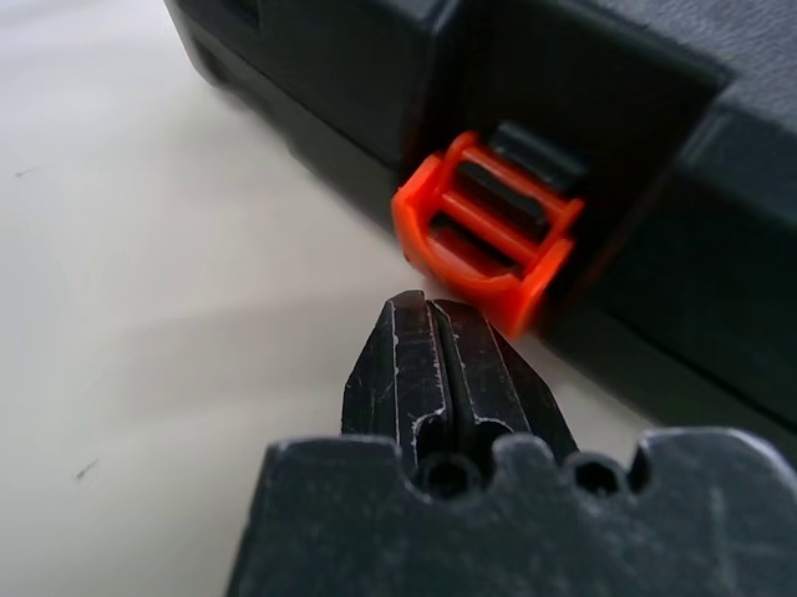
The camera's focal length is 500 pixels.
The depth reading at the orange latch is 4 in.
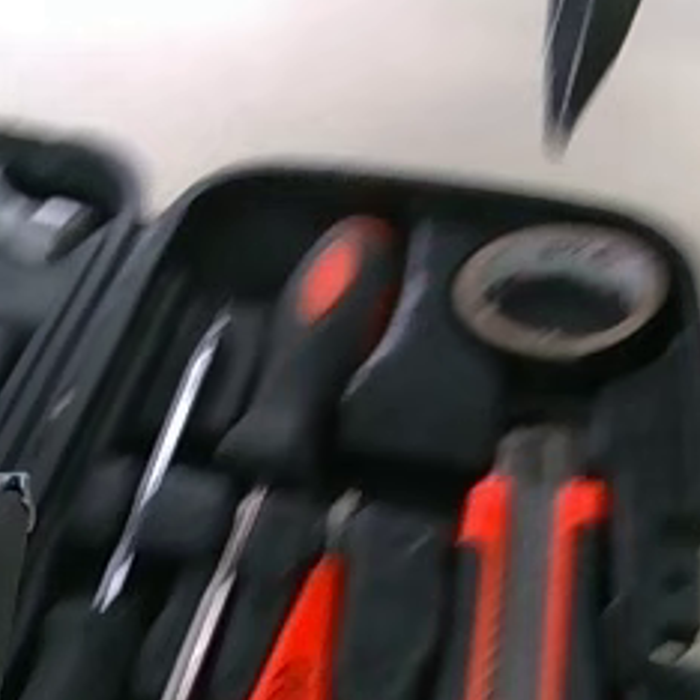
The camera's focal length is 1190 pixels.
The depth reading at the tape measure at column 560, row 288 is 12 in.
